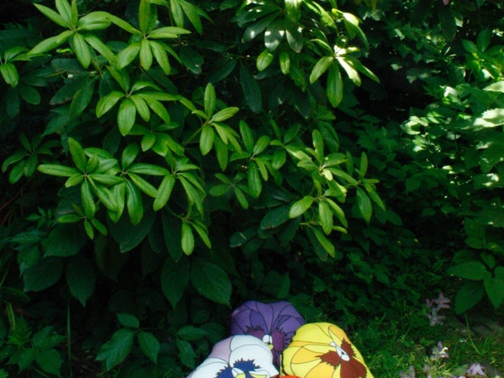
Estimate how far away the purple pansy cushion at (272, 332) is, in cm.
278.3
